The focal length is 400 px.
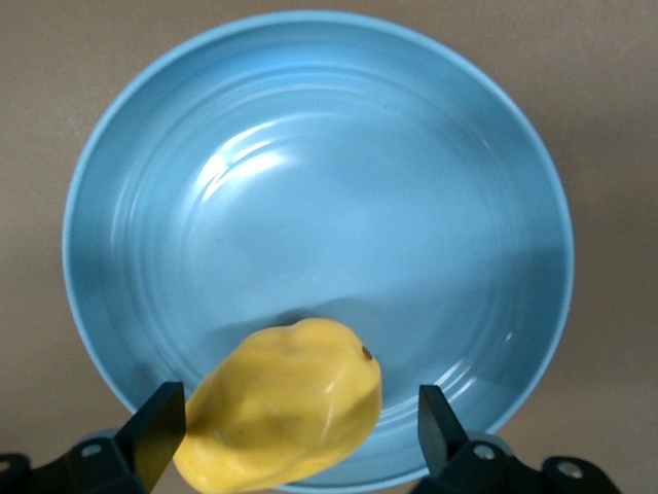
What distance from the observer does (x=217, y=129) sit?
15.7cm

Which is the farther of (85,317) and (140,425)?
(85,317)

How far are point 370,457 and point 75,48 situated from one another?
0.719 ft

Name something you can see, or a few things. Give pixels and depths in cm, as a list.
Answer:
- potato (283, 403): 13.3 cm

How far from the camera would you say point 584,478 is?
9.2 cm

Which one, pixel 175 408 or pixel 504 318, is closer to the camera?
pixel 175 408

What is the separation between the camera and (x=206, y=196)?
0.167 metres

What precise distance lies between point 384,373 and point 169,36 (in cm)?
17.0

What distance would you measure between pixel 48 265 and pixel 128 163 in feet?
0.241

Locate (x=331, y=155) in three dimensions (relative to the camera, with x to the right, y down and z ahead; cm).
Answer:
(0.0, -3.7, 16.1)

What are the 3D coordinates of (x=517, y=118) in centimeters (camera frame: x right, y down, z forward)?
(6.5, -4.5, 13.8)

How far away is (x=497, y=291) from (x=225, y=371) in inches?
4.49

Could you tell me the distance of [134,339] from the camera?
0.178m

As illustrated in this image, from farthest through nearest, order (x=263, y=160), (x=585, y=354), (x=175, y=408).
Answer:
(x=585, y=354)
(x=263, y=160)
(x=175, y=408)

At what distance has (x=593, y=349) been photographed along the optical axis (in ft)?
0.608

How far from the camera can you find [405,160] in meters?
0.159

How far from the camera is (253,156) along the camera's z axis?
163 mm

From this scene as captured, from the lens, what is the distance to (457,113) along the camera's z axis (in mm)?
148
